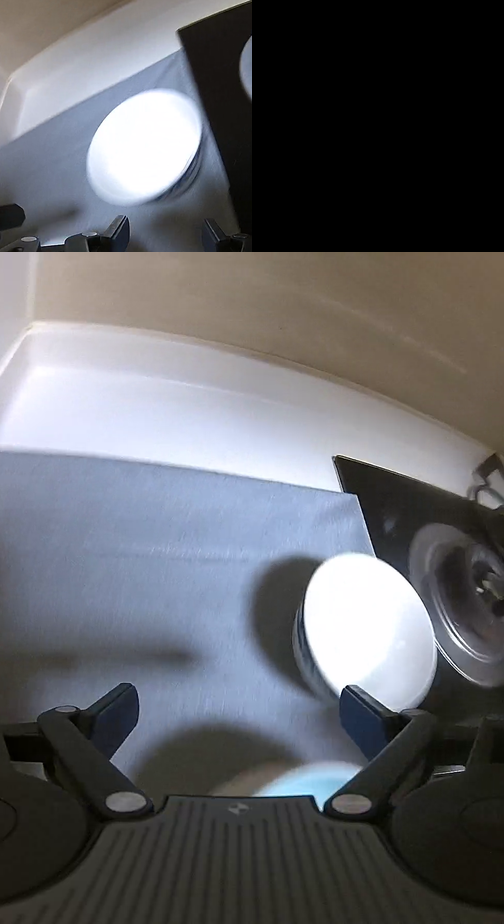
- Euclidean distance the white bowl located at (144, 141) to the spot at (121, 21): 11.5 in
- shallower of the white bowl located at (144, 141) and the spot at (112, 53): The white bowl located at (144, 141)
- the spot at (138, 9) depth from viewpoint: 18.6 in
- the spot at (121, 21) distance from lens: 19.3 in
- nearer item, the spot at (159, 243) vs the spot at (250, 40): The spot at (159, 243)
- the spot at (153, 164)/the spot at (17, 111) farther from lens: The spot at (17, 111)
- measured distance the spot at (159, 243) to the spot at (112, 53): 13.7 in
